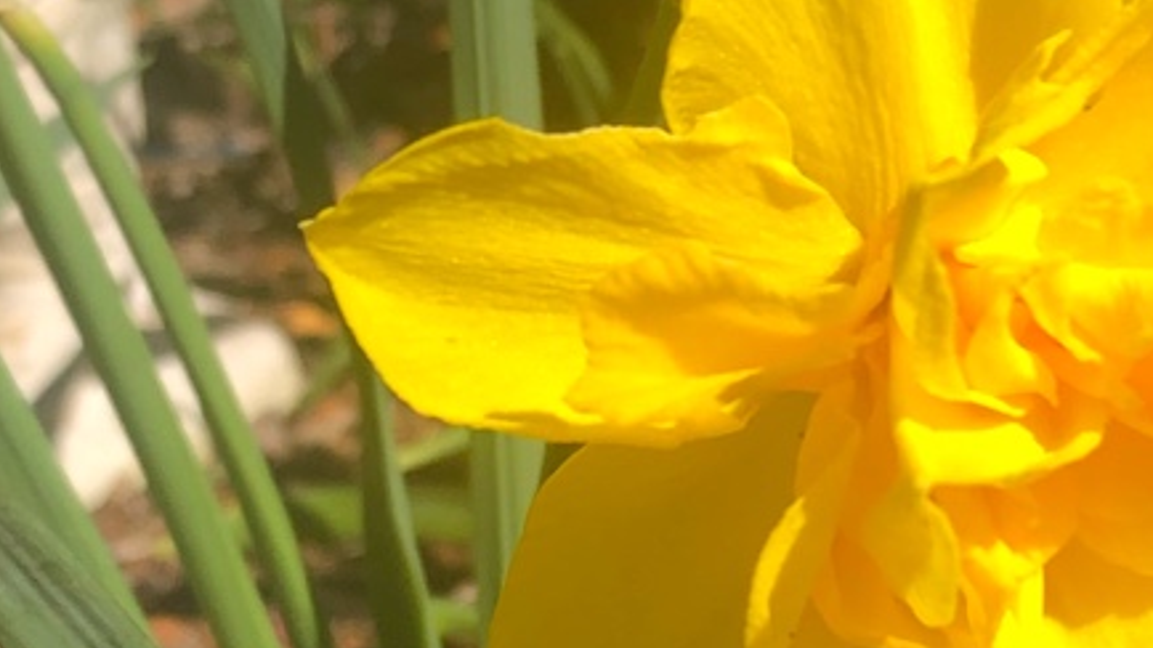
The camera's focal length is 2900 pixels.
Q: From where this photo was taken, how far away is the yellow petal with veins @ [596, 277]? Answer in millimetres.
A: About 189 millimeters from the camera.
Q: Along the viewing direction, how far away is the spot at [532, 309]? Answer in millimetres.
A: The depth is 190 millimeters.
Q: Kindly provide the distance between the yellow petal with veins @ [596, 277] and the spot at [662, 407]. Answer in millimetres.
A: Just about 11 millimeters.
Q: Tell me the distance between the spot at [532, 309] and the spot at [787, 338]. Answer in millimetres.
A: My estimate is 17 millimeters.
